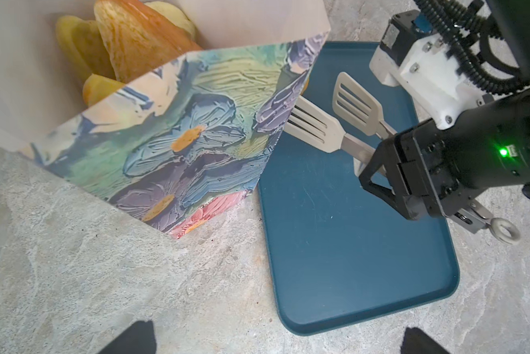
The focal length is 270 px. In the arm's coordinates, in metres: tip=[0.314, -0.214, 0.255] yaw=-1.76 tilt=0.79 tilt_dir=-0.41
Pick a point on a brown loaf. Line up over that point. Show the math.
Brown loaf: at (144, 41)
Going straight down, the gripper lands at: (231, 288)
Offset right in the image ≈ -0.082 m
Offset up in the image ≈ 0.171 m
Image right, in the arm's axes = (cos(yaw), sin(yaw)) = (cos(-1.76), sin(-1.76)) = (-0.188, -0.982)
Image up, in the arm's axes = (-sin(yaw), cos(yaw)) = (0.982, -0.188)
Move = offset right * image right + offset up * image up = -0.082 * (-0.188, -0.982) + 0.171 * (0.982, -0.188) = (0.183, 0.048) m
Goal = tip + move = (0.314, -0.214) + (0.183, 0.048) = (0.497, -0.166) m
Distance to move = sqrt(0.183^2 + 0.048^2) = 0.189 m
Lined up before the move (within 0.02 m)? 0.189 >= 0.02, so no
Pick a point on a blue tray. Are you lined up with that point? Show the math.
Blue tray: at (360, 264)
Going straight down, the gripper lands at: (231, 288)
Offset right in the image ≈ 0.169 m
Offset up in the image ≈ 0.025 m
Image right, in the arm's axes = (cos(yaw), sin(yaw)) = (cos(-1.76), sin(-1.76)) = (-0.188, -0.982)
Image up, in the arm's axes = (-sin(yaw), cos(yaw)) = (0.982, -0.188)
Move = offset right * image right + offset up * image up = 0.169 * (-0.188, -0.982) + 0.025 * (0.982, -0.188) = (-0.007, -0.171) m
Goal = tip + move = (0.314, -0.214) + (-0.007, -0.171) = (0.307, -0.385) m
Distance to move = sqrt((-0.007)^2 + (-0.171)^2) = 0.171 m
Lined up (within 0.02 m)? 0.171 >= 0.02, so no
